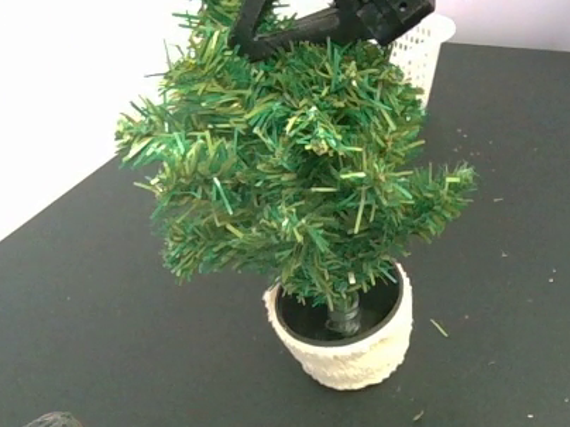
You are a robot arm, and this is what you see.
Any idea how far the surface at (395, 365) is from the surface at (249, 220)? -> 7.8 inches.
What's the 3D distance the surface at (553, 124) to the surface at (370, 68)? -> 16.5 inches.
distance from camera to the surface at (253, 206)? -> 11.1 inches.
